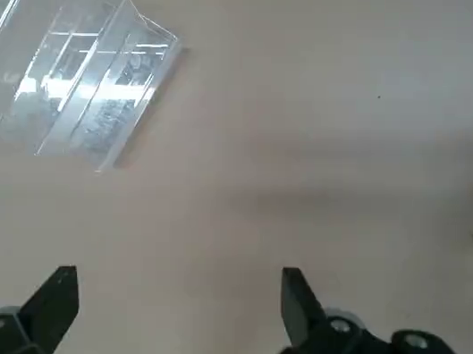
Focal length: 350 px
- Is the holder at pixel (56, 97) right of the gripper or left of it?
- left
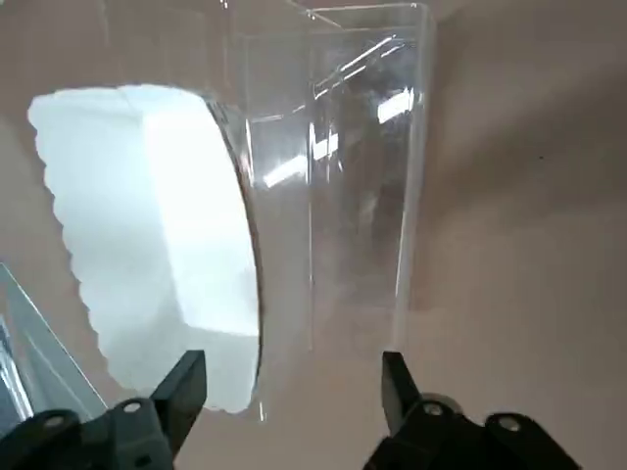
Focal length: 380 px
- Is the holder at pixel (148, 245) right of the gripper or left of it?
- left
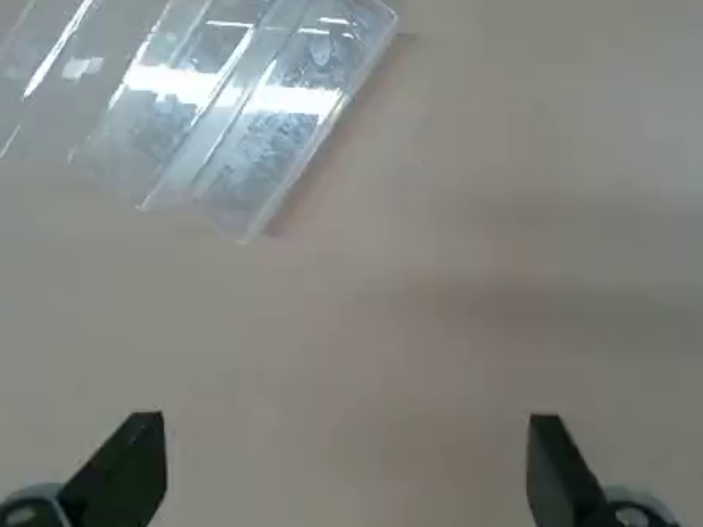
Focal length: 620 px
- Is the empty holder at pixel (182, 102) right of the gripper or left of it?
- left
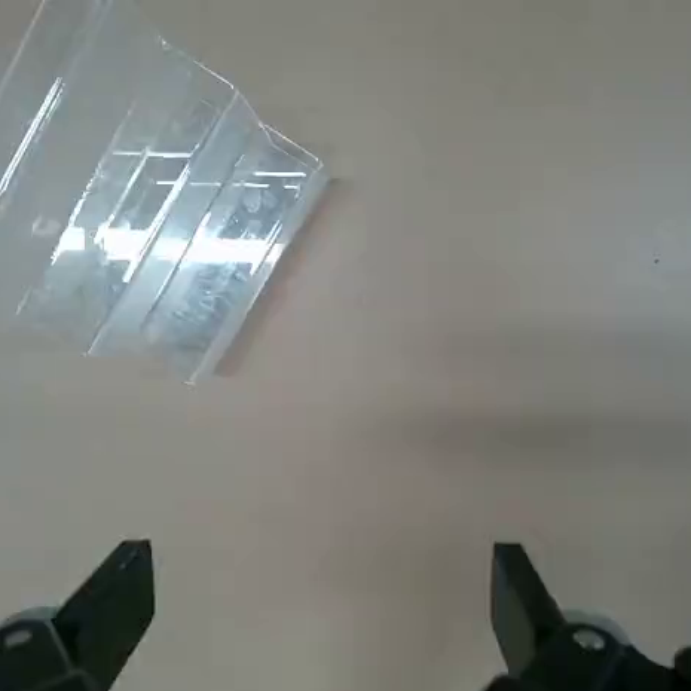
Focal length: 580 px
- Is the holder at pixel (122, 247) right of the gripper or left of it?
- left
